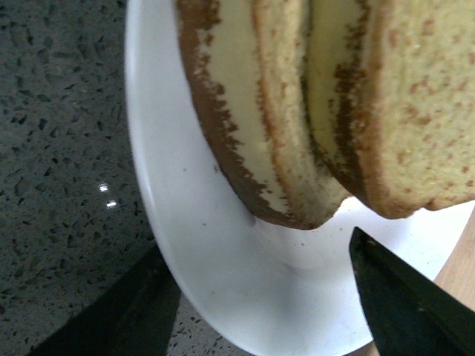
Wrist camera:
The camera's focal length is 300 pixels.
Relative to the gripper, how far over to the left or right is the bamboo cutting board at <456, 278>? About 16.2 centimetres right, I think.
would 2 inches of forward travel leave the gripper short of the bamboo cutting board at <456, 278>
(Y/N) Y
